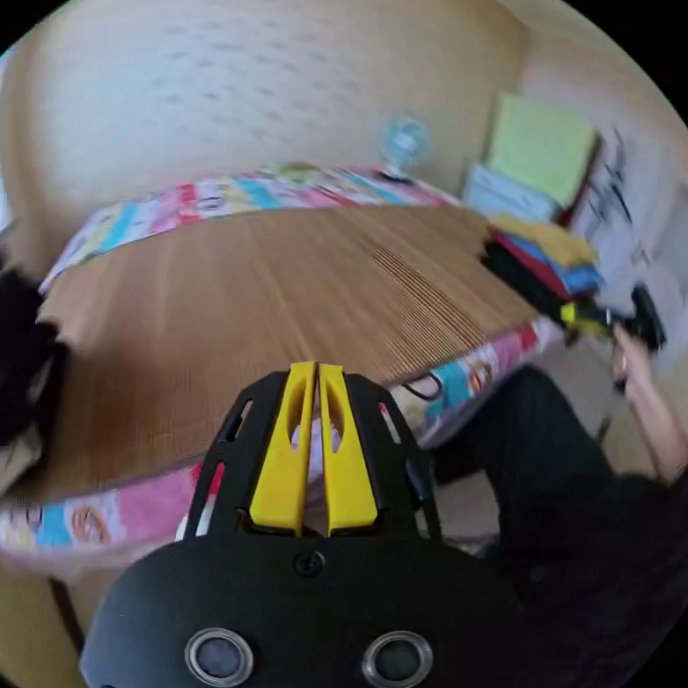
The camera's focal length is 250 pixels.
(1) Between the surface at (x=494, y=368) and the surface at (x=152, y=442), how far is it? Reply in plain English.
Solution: Looks like 0.451 meters.
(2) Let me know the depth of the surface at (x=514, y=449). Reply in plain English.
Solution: It's 0.324 meters away.
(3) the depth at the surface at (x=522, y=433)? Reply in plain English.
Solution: Looks like 0.327 meters.
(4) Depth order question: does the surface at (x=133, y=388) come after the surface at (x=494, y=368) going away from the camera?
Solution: No
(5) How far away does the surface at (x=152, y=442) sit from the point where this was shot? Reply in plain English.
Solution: 0.186 meters.
